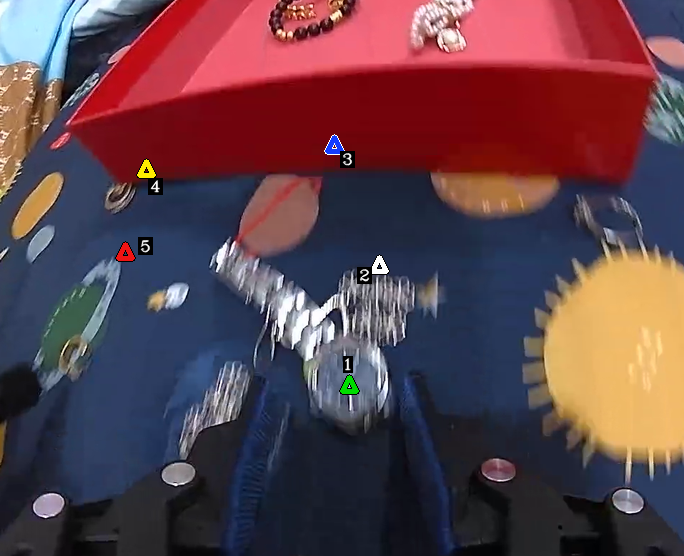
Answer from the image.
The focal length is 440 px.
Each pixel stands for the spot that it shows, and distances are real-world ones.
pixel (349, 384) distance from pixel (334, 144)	8.7 cm.
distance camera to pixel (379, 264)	15.0 cm.
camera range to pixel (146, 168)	19.9 cm.
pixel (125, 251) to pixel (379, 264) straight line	12.5 cm.
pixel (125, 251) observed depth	19.4 cm.
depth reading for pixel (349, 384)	12.1 cm.
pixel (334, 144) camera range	15.8 cm.
